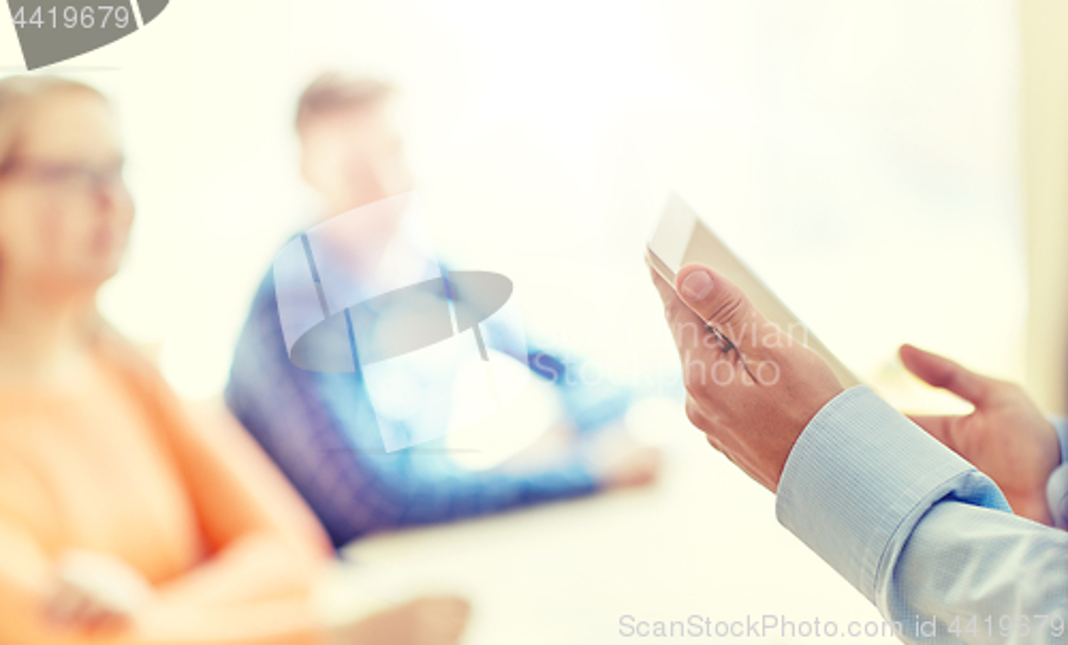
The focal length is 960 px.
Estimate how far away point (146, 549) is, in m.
1.45
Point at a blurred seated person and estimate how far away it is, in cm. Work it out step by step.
Position in the image: (342, 406)
Endpoints: (300, 99), (479, 513)
Span in the image = sqrt((479 - 300)**2 + (513 - 99)**2) = 451 px
Physical span ~ 75.0 cm
Distance from the camera = focal length * physical span / span in the image = 960 * 75.0 / 451 = 159.6 cm
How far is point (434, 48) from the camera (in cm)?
162.1
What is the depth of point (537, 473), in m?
1.65
